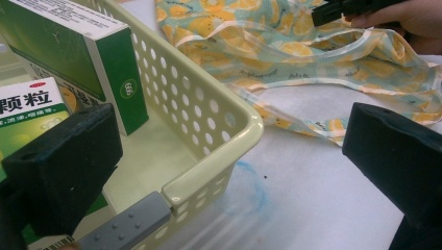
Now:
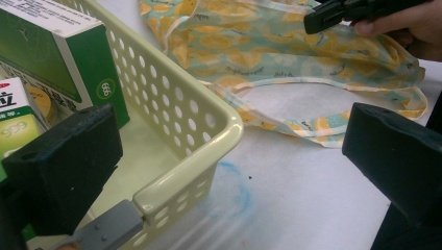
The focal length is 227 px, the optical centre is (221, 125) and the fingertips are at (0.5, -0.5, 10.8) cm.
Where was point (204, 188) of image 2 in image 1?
[222, 185]
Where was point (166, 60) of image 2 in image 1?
[187, 61]
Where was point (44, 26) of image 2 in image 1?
[76, 30]
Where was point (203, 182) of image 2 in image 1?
[221, 180]
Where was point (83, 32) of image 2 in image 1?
[111, 35]
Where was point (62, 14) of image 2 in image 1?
[91, 18]
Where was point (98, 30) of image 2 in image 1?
[124, 33]
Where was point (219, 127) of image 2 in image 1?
[239, 126]
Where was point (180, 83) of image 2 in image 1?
[201, 83]
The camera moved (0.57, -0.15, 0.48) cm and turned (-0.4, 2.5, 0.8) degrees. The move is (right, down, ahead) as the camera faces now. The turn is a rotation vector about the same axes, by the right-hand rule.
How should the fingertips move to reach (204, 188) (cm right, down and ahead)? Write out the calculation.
Match in image 1: (222, 185)
Lens distortion: small
Corrected for the turn = (222, 185) rotated by (0.4, -2.5, -0.8) degrees = (213, 183)
Parallax in x = 213 - 204 = 9 px, too small to triangulate
Depth by eye ≈ 15.7 cm
Right of the camera = (x - centre x) × depth / focal length = (204 - 221) × 15.7 / 227 = -1.2 cm
Down from the camera = (y - centre y) × depth / focal length = (188 - 125) × 15.7 / 227 = 4.4 cm
From the fingertips = (right, down, depth) - fingertips = (-1.2, 4.4, 15.7) - (0.5, -0.5, 10.8) = (-1.7, 4.9, 4.9) cm
Would the fingertips close on that exact spot? no
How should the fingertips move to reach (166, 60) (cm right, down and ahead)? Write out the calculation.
Match in image 1: (187, 61)
Lens distortion: small
Corrected for the turn = (187, 61) rotated by (0.4, -2.5, -0.8) degrees = (176, 59)
Parallax in x = 176 - 166 = 10 px
Pixels from centre = 176 - 221 = -45 px
Depth = (focal length × move right - pixels from centre × move ahead) / parallax = (227 × 0.57 - (-45) × 0.48) / 10 = (129.39 - (-21.6)) / 10 = 150.99 / 10 = 15.1 cm
Right of the camera = (x - centre x) × depth / focal length = (166 - 221) × 15.1 / 227 = -3.7 cm
Down from the camera = (y - centre y) × depth / focal length = (60 - 125) × 15.1 / 227 = -4.3 cm
From the fingertips = (right, down, depth) - fingertips = (-3.7, -4.3, 15.1) - (0.5, -0.5, 10.8) = (-4.2, -3.8, 4.3) cm
Would the fingertips close on that exact spot? no
